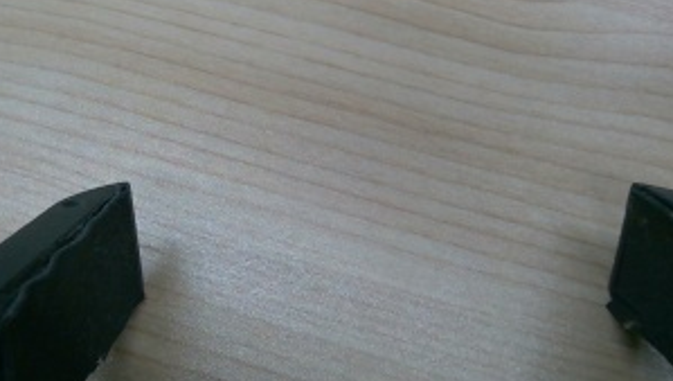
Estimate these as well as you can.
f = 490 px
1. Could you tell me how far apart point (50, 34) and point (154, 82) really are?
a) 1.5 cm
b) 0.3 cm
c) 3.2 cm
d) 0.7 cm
c
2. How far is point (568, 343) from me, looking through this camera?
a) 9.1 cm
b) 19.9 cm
a
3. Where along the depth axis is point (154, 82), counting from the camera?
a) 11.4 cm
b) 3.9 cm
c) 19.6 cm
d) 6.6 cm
a
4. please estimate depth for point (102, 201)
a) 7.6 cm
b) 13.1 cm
a
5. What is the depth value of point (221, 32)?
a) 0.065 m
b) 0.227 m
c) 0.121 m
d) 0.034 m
c
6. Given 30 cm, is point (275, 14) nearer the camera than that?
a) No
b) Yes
b
